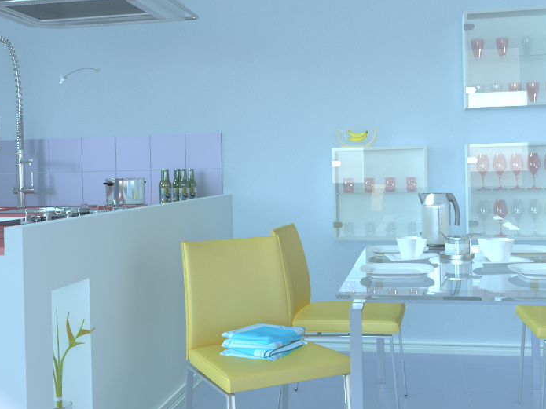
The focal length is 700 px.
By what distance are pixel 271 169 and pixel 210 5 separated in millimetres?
916

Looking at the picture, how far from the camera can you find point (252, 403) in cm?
280

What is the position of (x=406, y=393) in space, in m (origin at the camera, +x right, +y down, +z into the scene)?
(0.54, 0.76, 2.83)

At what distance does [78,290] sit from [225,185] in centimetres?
165

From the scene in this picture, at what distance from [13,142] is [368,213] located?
1999mm

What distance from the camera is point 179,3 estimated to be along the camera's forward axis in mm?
2770

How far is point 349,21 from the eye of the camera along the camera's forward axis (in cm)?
346

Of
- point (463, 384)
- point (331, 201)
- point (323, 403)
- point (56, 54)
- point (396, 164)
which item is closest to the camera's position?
point (323, 403)

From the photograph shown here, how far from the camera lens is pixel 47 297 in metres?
1.82

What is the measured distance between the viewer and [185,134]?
12.0 ft

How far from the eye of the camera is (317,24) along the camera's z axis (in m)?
3.49

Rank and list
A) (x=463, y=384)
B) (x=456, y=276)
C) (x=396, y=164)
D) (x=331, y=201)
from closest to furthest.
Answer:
(x=456, y=276) < (x=463, y=384) < (x=396, y=164) < (x=331, y=201)

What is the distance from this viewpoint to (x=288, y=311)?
236cm

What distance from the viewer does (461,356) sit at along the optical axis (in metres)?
3.38

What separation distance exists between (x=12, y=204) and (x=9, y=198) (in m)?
0.04

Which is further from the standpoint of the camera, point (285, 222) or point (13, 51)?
point (13, 51)

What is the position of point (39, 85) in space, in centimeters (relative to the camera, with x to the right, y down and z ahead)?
(-128, -65, 382)

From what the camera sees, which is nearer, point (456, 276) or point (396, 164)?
point (456, 276)

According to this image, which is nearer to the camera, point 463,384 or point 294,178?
point 463,384

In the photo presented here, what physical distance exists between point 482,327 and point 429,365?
367 mm

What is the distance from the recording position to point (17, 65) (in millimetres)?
3678

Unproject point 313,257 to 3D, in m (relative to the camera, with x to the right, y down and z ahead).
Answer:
(0.20, 0.27, 3.56)

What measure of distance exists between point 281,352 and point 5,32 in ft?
8.92
